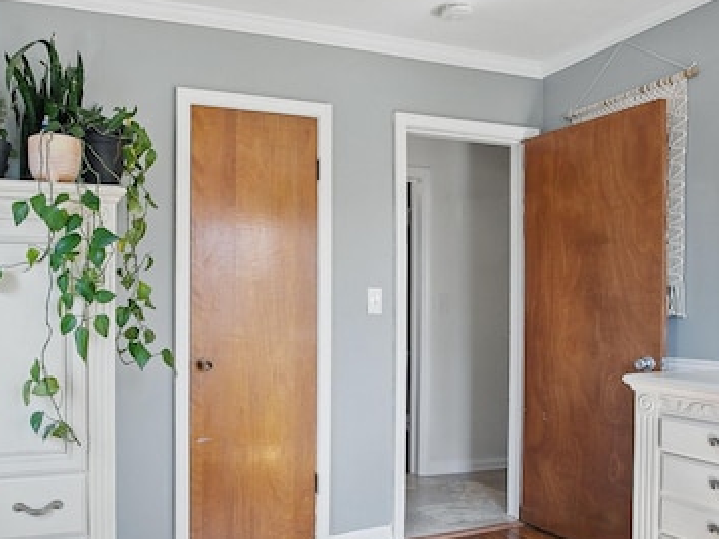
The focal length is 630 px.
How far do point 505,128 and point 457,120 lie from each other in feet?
0.98

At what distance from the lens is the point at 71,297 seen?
1906 mm

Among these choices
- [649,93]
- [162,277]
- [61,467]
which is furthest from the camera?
[649,93]

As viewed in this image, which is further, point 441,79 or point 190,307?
point 441,79

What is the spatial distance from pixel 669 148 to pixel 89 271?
2.44 m

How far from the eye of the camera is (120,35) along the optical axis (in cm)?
258

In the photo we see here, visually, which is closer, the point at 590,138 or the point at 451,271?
the point at 590,138

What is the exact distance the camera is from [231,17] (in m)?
2.78

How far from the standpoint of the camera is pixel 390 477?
313 cm

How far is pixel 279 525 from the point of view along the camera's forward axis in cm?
282

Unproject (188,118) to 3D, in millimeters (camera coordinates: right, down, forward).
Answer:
(-743, -653, 2679)

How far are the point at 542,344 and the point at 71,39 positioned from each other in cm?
263

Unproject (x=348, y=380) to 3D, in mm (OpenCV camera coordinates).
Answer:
(-66, 536, 3040)

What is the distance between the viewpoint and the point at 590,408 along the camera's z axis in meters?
3.12

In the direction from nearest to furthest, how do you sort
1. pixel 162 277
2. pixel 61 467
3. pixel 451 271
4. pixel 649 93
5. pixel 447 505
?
pixel 61 467 < pixel 162 277 < pixel 649 93 < pixel 447 505 < pixel 451 271

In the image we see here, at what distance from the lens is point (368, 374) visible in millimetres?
3100

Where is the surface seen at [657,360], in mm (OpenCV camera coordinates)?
(1202, 385, 2846)

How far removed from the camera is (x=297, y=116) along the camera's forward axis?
295 centimetres

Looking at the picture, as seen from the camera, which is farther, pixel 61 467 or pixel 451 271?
pixel 451 271

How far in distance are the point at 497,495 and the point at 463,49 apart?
2.61m

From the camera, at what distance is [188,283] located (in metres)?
2.65

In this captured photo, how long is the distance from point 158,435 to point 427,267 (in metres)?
2.47

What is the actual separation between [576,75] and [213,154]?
6.31ft
